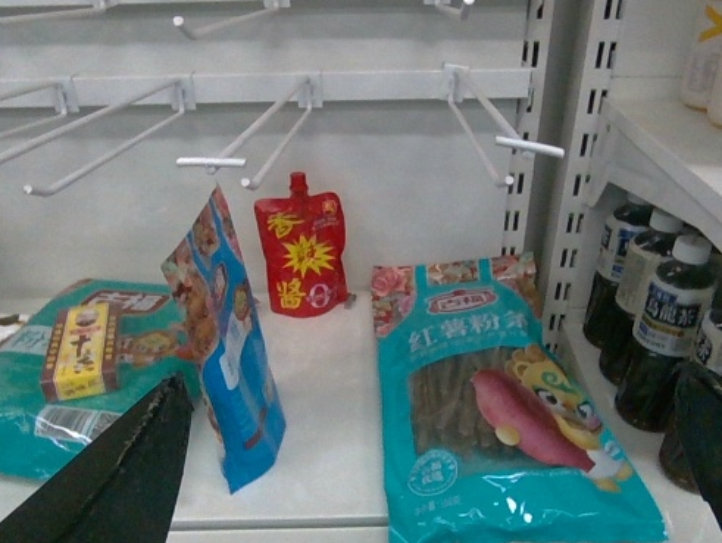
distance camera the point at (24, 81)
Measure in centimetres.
It's 60.9 cm away.
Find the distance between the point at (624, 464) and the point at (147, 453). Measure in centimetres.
Approximately 46.9 cm.
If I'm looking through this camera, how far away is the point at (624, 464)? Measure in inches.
Looks like 18.3 in.
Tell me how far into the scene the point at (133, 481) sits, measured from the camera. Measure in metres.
0.078 m, roughly.
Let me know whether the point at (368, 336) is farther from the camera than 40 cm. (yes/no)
Yes
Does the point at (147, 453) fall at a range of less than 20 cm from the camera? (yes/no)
Yes
